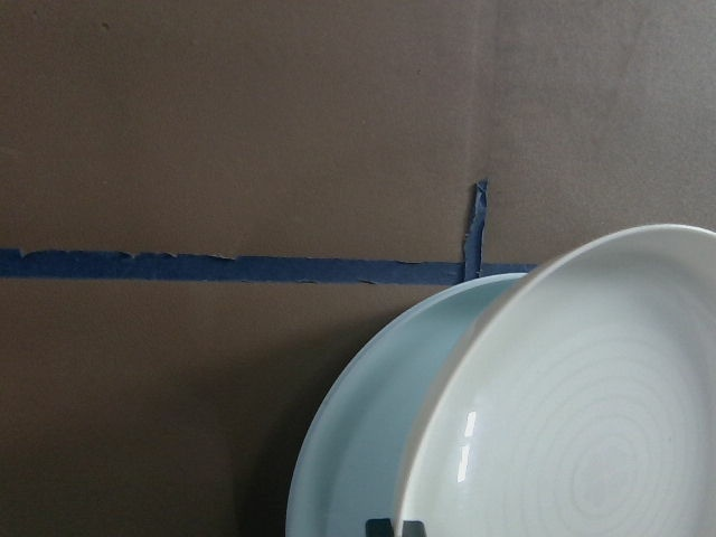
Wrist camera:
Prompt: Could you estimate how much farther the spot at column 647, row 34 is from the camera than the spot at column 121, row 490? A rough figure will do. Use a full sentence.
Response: The depth of the spot at column 647, row 34 exceeds that of the spot at column 121, row 490 by 54 mm.

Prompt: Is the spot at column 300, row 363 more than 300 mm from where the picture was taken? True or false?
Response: False

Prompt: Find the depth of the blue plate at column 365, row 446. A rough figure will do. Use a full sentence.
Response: Looking through the camera, the blue plate at column 365, row 446 is about 206 mm away.

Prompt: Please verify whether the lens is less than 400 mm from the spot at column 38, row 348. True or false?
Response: True

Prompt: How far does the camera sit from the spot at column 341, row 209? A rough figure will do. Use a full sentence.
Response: The spot at column 341, row 209 is at a depth of 206 mm.

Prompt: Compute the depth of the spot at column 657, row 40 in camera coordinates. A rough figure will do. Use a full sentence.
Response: Seen from the camera, the spot at column 657, row 40 lies at a depth of 245 mm.

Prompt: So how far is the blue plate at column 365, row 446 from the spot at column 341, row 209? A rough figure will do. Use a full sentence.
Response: The direct distance between the blue plate at column 365, row 446 and the spot at column 341, row 209 works out to 93 mm.

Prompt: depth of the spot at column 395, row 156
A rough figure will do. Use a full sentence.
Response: The camera's distance to the spot at column 395, row 156 comes out to 211 mm.

